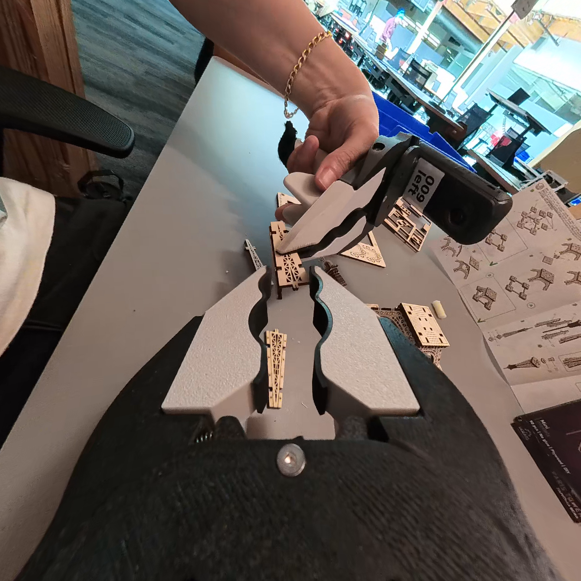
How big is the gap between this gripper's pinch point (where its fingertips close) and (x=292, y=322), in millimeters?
84

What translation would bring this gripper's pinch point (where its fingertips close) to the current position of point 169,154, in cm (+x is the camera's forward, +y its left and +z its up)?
(13.1, 14.0, 14.4)

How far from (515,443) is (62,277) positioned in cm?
47.5

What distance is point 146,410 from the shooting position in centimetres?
6.2

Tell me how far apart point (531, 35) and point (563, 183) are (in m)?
5.184

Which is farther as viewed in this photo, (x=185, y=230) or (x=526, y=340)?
(x=526, y=340)

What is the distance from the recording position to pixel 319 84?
223 millimetres

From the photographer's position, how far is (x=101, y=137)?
305mm

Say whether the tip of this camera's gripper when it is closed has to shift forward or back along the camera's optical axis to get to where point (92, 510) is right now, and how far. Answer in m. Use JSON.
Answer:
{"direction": "back", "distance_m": 0.107}

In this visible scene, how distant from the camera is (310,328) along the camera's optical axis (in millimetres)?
231

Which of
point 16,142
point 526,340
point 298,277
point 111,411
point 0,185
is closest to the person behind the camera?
point 111,411

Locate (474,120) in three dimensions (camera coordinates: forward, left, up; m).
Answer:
(3.288, -2.488, 2.288)

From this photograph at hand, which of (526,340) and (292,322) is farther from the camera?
(526,340)

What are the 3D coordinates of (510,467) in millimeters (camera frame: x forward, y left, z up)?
(242, -219, -175)

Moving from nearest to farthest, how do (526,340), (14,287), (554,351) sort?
(14,287) → (554,351) → (526,340)

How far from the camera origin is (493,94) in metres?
3.959

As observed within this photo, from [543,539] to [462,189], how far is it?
0.307 metres

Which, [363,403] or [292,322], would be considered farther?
[292,322]

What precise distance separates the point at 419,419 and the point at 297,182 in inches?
6.70

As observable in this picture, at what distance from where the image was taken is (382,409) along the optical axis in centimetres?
6.3

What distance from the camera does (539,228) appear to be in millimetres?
354

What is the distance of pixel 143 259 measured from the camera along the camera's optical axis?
7.68 inches

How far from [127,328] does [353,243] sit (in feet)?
0.637

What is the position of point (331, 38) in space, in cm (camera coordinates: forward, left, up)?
(21.8, -3.7, 22.5)

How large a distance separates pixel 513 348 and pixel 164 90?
243.2 centimetres

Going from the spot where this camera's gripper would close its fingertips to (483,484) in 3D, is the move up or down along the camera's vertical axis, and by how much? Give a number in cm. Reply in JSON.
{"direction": "down", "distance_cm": 5.4}

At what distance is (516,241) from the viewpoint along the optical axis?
1.209 ft
